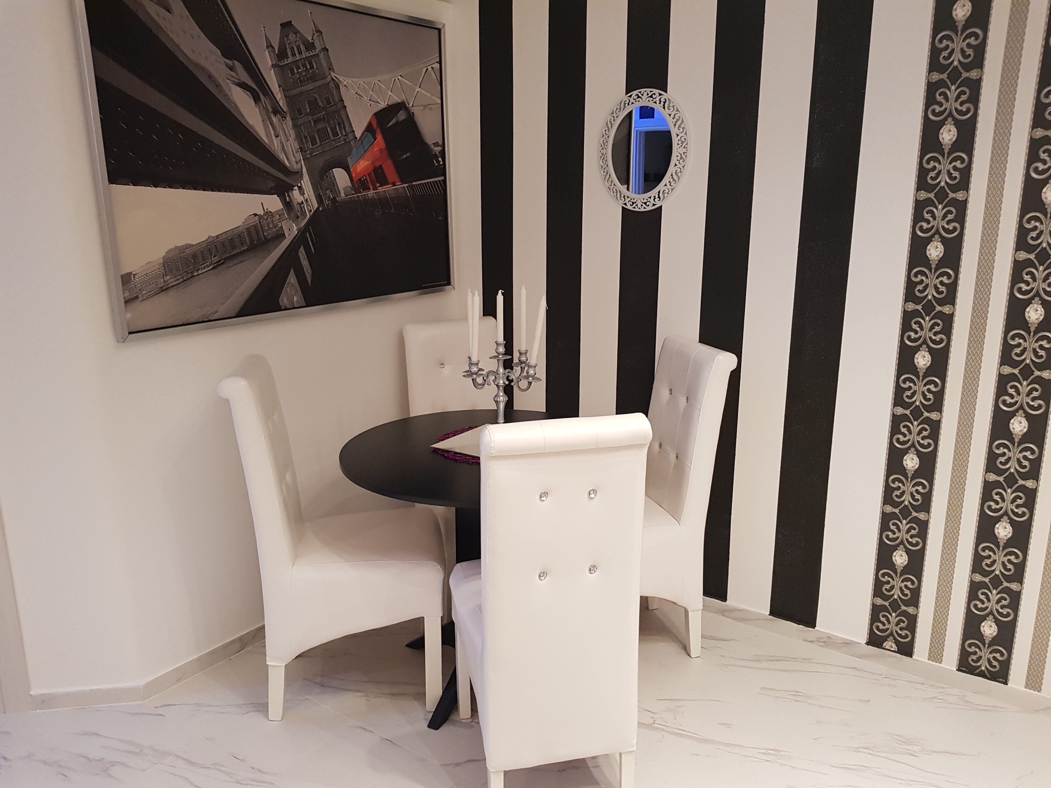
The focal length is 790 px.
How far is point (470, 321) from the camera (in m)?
2.480
